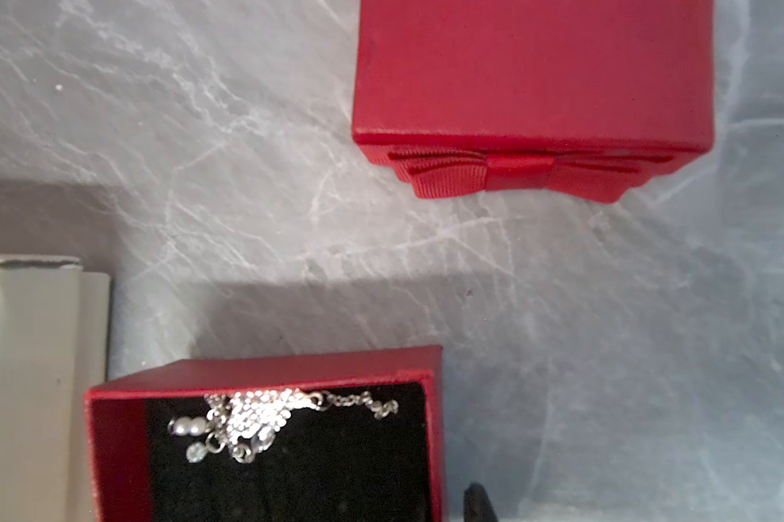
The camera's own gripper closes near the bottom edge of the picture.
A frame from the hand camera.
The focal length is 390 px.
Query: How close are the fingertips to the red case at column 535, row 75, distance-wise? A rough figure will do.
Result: Close to 10 cm.
